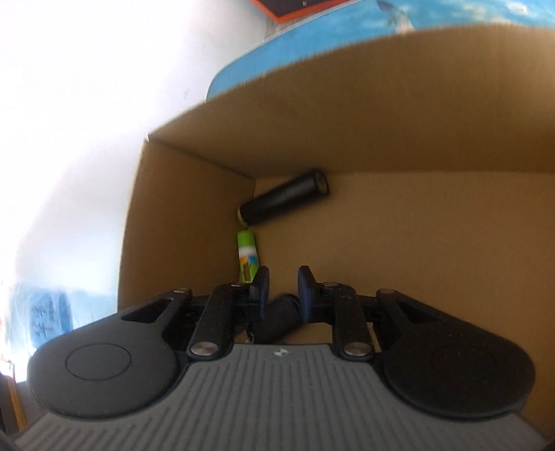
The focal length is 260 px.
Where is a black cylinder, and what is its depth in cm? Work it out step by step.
Position in the image: (309, 187)
Edge pixels: (277, 186), (287, 210)
Size in the image = sqrt((287 - 277)^2 + (210 - 186)^2) = 26 px
Actual size ≈ 2.1 cm
Depth = focal length * actual size / size in the image = 260 * 2.1 / 26 = 21.0 cm
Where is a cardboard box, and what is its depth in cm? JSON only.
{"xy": [430, 132], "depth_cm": 11.3}
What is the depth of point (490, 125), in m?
0.088
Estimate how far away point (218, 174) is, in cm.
23.2
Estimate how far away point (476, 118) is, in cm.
8.9
